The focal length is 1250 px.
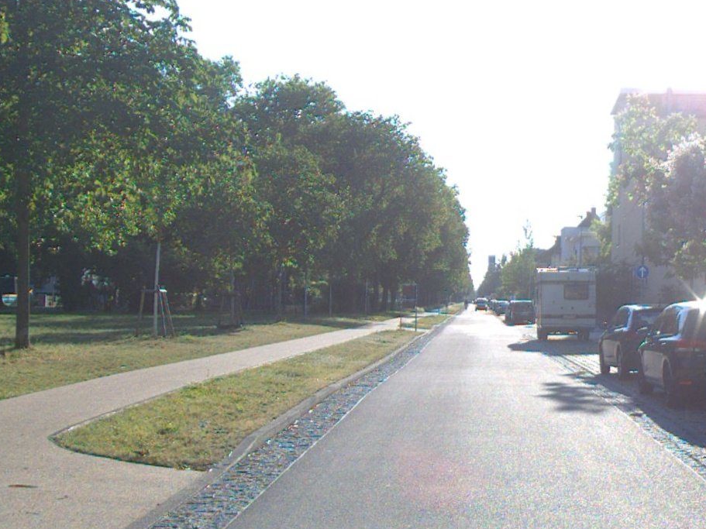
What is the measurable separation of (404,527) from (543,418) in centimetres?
750

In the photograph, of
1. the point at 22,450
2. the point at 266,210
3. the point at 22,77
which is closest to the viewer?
the point at 22,450

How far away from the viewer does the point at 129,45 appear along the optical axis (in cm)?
2484

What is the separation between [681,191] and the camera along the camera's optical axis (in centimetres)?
3049

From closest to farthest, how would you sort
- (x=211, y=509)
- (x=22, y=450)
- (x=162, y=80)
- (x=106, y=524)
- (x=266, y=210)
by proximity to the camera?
(x=106, y=524)
(x=211, y=509)
(x=22, y=450)
(x=162, y=80)
(x=266, y=210)

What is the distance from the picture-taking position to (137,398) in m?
16.7

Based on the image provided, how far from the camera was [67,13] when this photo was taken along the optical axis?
73.1 ft

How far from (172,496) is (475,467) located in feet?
8.95

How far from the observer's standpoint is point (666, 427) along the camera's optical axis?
15.0 m

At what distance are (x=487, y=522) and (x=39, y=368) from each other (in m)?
13.8

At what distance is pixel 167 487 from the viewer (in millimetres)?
10414

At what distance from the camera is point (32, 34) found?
2161cm

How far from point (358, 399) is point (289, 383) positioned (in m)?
2.45

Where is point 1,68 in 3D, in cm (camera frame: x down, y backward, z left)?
(-311, -2196, 581)

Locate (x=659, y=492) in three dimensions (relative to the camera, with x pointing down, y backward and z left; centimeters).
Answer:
(176, -986, -246)

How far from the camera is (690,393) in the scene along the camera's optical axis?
17.6 m

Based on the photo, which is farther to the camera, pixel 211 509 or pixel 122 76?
pixel 122 76

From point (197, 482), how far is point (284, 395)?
7507 millimetres

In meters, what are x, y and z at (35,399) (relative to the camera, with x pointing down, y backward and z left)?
(1.64, -16.52, 4.00)

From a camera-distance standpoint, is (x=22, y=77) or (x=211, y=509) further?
(x=22, y=77)

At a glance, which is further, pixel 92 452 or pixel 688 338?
pixel 688 338

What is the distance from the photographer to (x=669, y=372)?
59.1 feet

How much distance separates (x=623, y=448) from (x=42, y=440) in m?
5.78
